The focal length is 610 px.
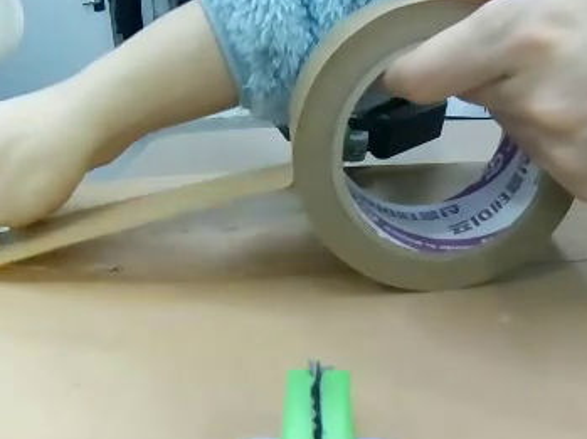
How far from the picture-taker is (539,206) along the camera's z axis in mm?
222

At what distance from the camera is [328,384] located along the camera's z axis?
0.474 feet

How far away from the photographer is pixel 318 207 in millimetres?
219

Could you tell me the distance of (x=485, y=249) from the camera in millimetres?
225

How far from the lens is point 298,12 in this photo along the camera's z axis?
0.245m
